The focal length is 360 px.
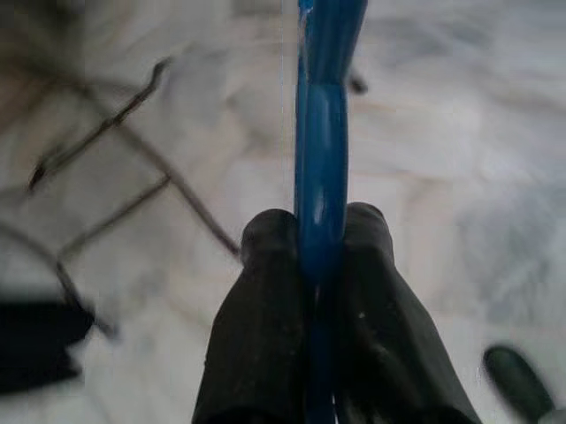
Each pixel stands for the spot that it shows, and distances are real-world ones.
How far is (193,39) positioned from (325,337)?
106.8cm

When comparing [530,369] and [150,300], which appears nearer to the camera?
[530,369]

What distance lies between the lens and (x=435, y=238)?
0.661 metres

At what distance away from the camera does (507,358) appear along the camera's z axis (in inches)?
22.90

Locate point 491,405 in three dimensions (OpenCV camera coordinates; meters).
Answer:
(0.341, 0.313, 0.583)

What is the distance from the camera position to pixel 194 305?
823 mm

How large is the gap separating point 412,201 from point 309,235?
2.149ft

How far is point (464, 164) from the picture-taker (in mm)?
663

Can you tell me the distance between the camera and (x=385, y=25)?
2.781 ft

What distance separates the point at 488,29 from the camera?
2.554ft

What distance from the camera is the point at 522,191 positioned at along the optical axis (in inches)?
24.40

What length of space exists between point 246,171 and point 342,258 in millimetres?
774

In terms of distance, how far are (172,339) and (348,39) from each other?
34.45 inches

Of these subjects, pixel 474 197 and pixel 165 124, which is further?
pixel 165 124

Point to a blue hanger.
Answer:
(322, 132)

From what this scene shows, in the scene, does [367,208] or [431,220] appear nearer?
[367,208]

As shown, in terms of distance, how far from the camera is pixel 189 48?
3.194ft

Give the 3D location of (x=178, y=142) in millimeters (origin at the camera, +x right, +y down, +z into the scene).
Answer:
(-275, -188, 923)
